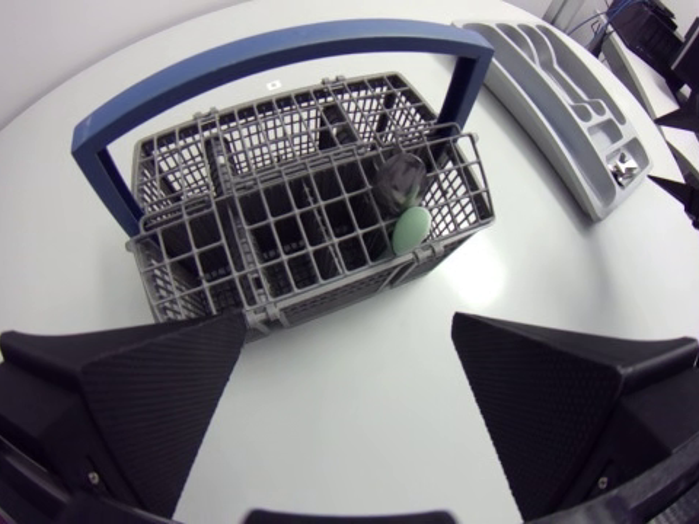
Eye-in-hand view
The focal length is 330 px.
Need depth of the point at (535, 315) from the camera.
Relative to the camera, the point at (535, 315) sits at a depth of 12.3 in.
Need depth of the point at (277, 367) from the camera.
Relative to the camera, the point at (277, 367) sits at a depth of 10.7 in.
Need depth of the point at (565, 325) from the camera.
Relative to the camera, the point at (565, 325) sits at a depth of 12.3 in.
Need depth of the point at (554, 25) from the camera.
Relative to the camera, the point at (554, 25) sits at a depth of 22.8 in.
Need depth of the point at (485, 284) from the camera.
Relative to the camera, the point at (485, 284) sits at a depth of 12.5 in.
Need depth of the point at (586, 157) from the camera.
Relative to the camera, the point at (586, 157) sits at a depth of 14.8 in.
